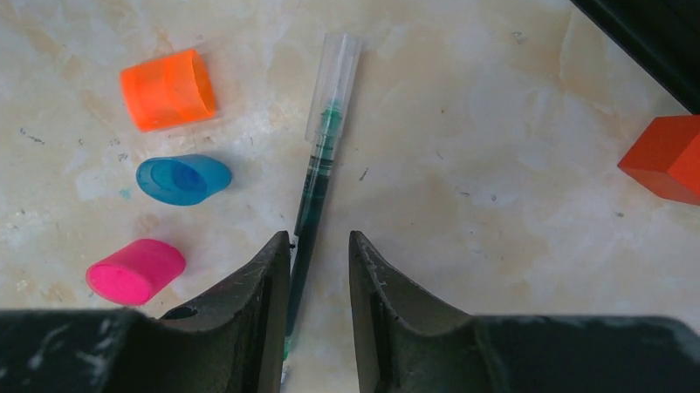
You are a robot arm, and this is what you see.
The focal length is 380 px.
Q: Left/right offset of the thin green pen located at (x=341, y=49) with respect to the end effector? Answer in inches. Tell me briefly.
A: For the thin green pen located at (x=341, y=49): 0.3 in right.
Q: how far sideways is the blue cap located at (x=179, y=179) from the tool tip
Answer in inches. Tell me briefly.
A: Something like 1.9 in left.
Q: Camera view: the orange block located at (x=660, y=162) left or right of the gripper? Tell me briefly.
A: Right, no doubt.
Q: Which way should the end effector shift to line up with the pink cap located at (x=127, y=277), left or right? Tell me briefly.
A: Looks like left.
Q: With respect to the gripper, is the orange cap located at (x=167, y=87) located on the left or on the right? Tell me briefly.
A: Left, no doubt.
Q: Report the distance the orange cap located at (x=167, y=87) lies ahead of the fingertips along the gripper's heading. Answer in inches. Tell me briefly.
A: About 1.7 in, forward only.
